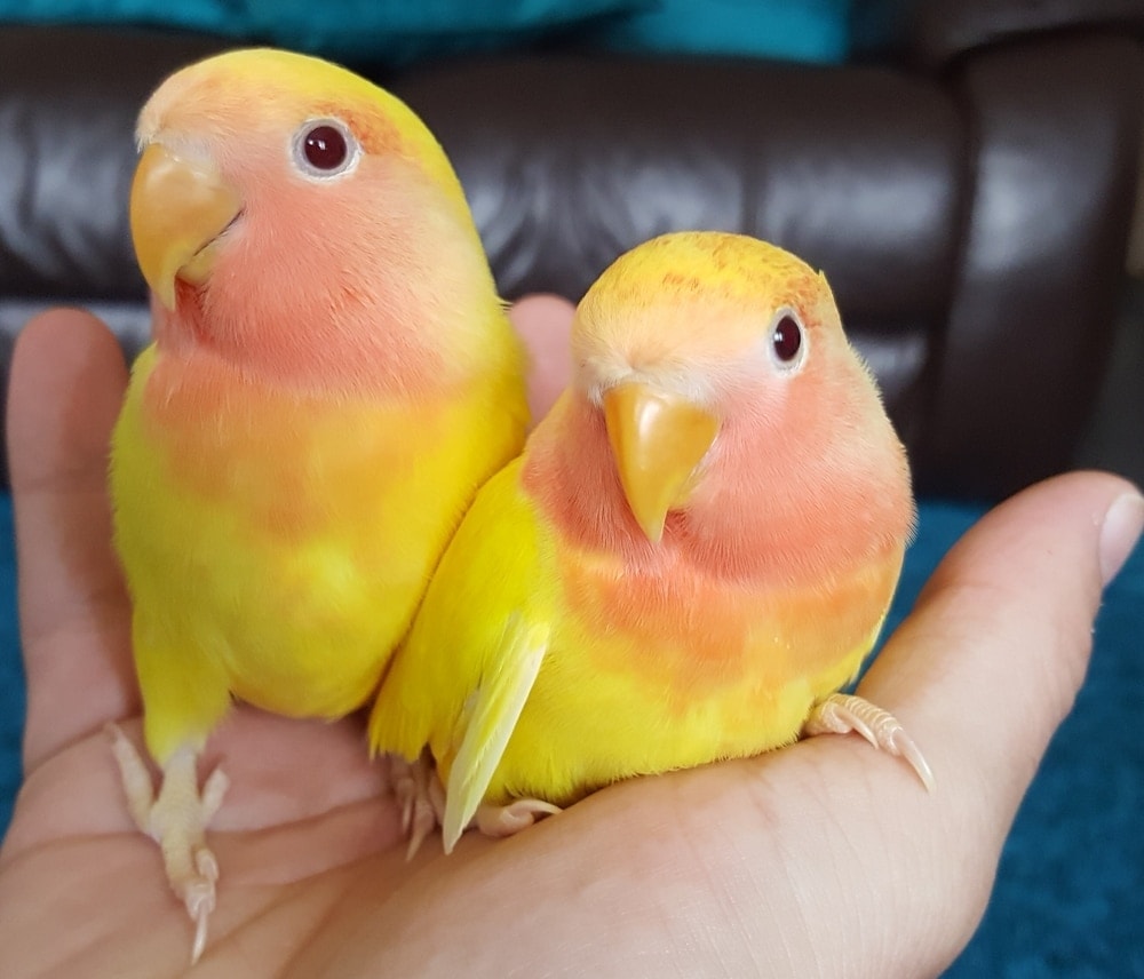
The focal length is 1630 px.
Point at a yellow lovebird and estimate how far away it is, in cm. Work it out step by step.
Location: (295, 406)
Edges: (199, 948), (336, 70)
Apparent size = √((336 - 199)² + (948 - 70)²) = 889 px
Actual size ≈ 10.5 cm
Depth = focal length × actual size / apparent size = 1630 × 10.5 / 889 = 19.3 cm
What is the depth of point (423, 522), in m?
0.197
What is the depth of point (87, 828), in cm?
22.0
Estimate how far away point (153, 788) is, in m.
0.225
